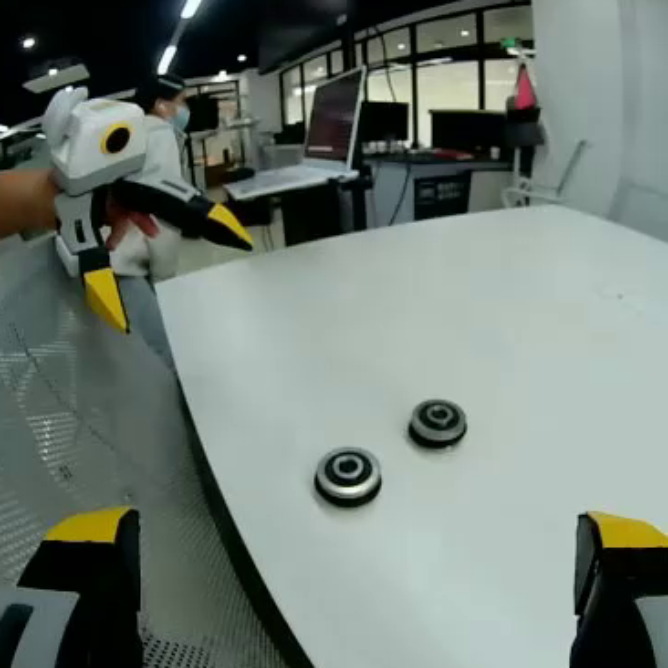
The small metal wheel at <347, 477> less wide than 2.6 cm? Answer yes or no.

No.

